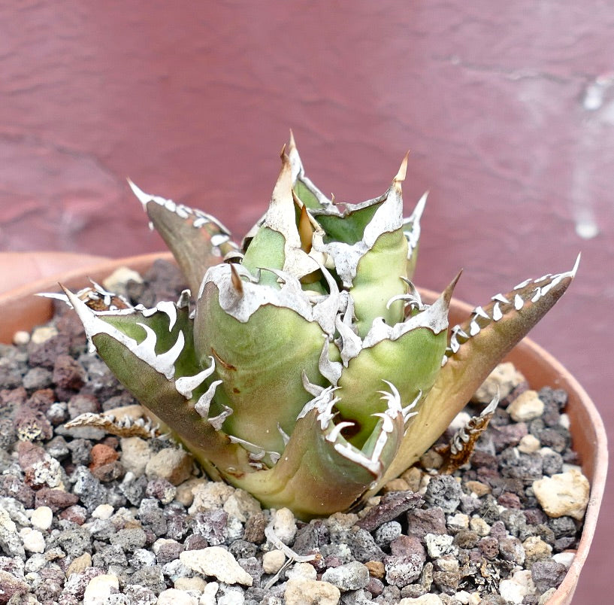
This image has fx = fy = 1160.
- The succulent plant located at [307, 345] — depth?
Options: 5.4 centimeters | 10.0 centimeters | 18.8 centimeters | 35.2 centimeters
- 18.8 centimeters
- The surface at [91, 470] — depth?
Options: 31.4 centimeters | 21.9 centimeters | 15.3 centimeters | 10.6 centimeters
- 21.9 centimeters
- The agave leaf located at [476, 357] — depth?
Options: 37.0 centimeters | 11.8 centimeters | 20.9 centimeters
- 20.9 centimeters
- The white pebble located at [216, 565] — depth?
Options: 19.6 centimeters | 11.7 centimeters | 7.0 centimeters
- 19.6 centimeters
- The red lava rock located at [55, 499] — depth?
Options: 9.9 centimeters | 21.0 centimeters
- 21.0 centimeters
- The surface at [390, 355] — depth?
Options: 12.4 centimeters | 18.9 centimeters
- 18.9 centimeters
